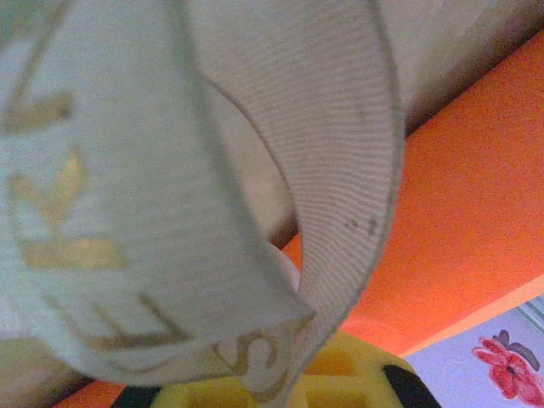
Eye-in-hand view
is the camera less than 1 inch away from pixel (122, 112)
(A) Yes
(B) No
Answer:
(B) No
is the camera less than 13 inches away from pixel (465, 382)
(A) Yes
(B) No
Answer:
(B) No
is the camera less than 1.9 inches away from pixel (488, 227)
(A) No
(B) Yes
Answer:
(A) No
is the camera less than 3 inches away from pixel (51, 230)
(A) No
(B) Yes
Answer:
(B) Yes
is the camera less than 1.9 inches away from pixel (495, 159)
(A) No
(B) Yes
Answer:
(A) No
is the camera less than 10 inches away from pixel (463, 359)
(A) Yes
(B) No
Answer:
(B) No
